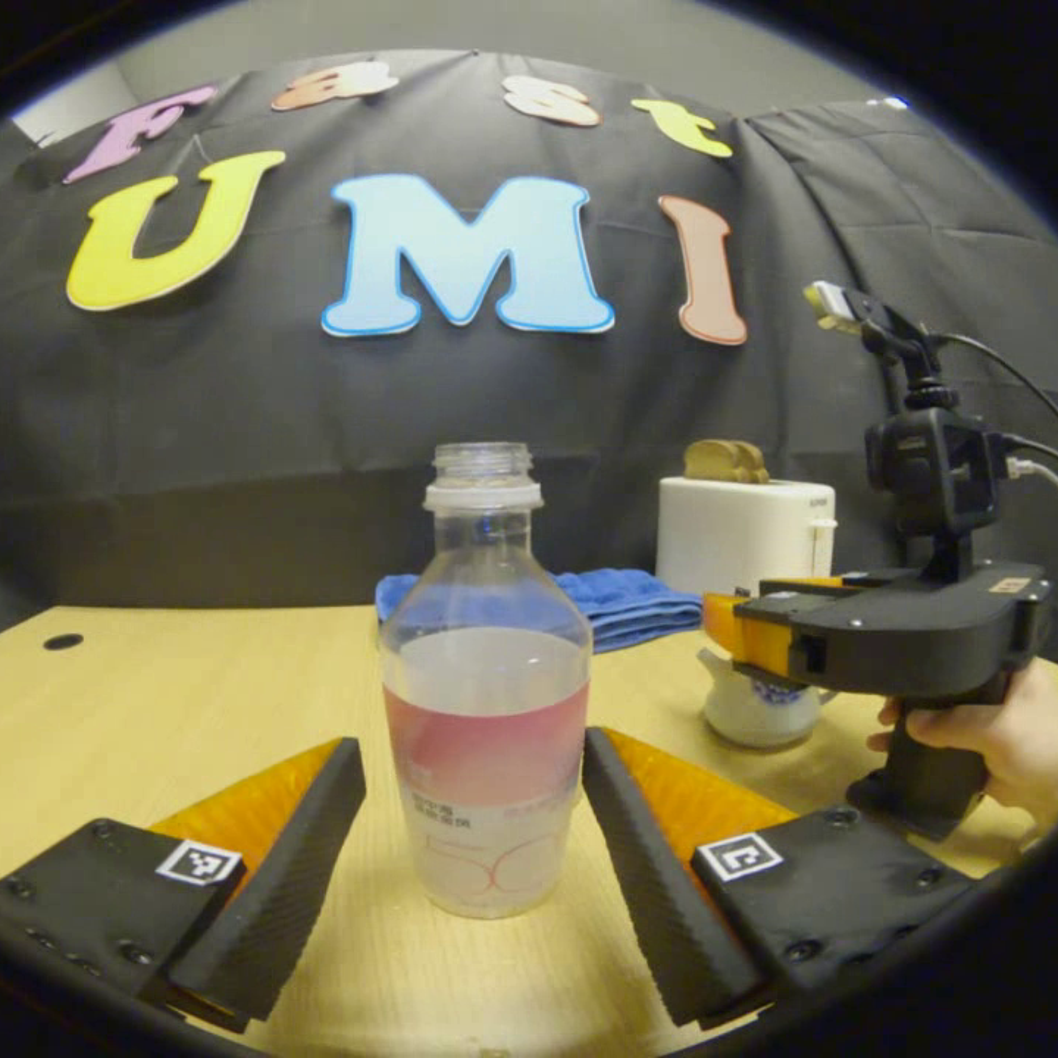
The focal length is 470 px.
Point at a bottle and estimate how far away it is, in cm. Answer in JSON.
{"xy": [482, 634], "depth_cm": 11.4}
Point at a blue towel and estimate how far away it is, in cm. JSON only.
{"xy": [632, 607], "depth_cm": 42.0}
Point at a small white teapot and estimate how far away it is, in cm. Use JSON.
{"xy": [763, 714], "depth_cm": 21.6}
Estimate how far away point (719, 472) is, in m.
0.464
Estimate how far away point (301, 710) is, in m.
0.318
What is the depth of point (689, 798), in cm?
9.3
